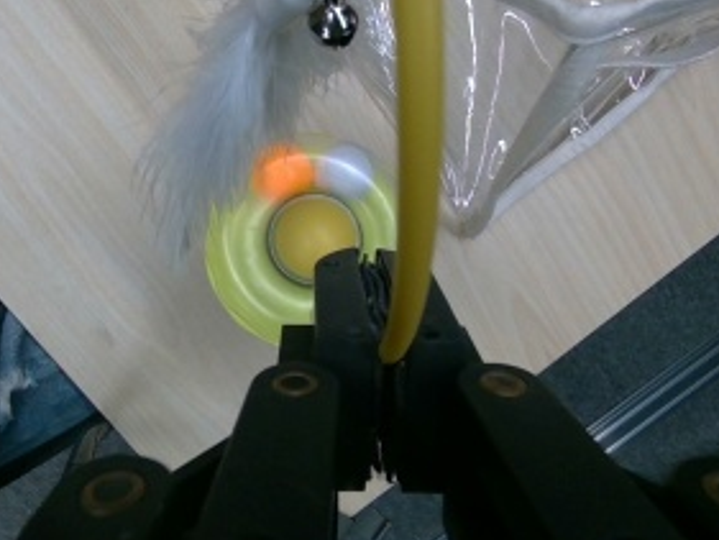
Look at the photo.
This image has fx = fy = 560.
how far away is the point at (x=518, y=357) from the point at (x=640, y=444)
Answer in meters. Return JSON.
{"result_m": 0.973}

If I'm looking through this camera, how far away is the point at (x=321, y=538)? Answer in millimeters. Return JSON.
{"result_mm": 50}

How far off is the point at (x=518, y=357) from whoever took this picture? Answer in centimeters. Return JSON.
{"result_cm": 38.2}

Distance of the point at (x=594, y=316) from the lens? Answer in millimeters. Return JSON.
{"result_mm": 391}

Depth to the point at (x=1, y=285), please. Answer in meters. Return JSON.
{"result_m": 0.298}

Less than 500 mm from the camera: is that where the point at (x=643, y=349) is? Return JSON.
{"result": false}

